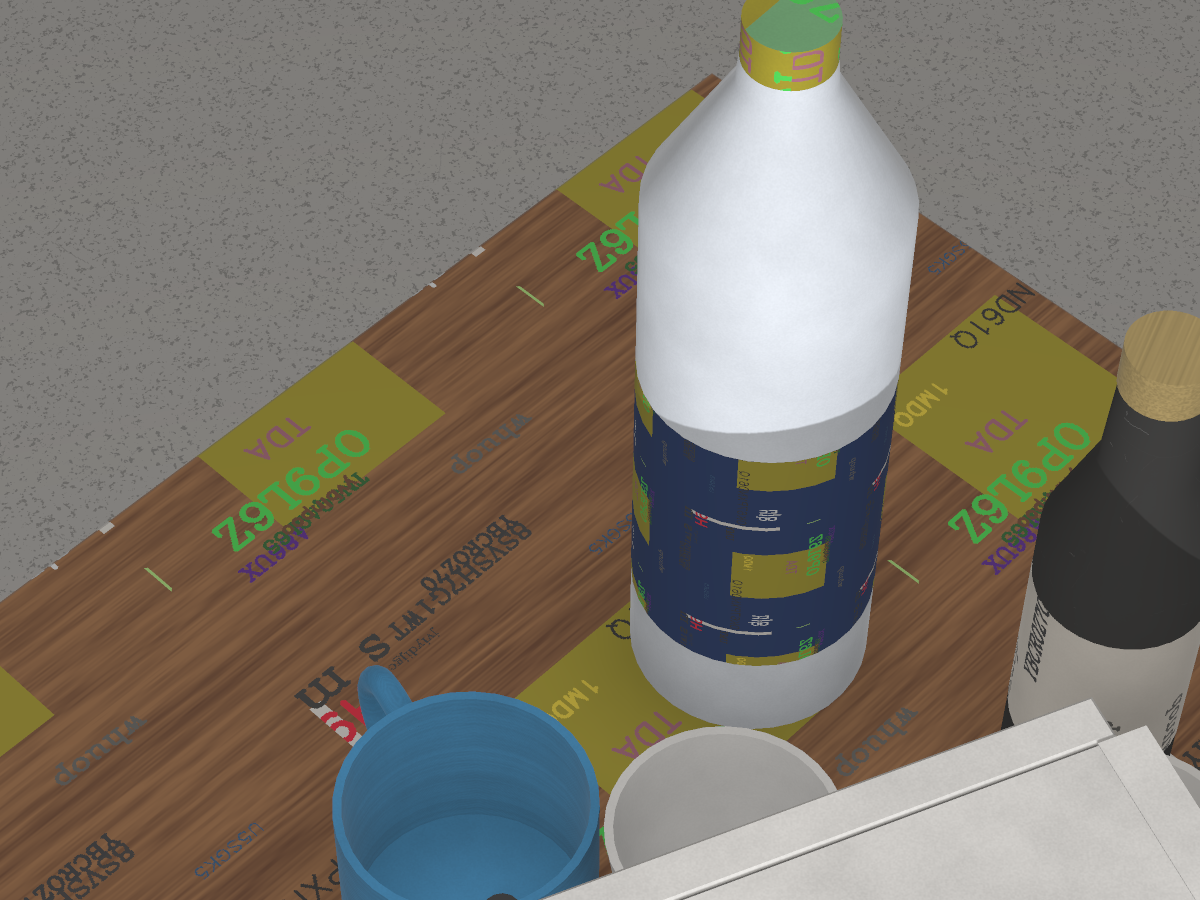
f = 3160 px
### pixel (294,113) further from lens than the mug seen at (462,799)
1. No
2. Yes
2

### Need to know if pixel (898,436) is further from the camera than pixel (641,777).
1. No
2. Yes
2

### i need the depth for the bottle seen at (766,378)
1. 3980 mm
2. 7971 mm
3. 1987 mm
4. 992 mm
4

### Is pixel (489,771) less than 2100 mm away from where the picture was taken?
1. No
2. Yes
2

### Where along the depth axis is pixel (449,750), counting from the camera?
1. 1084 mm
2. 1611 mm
1

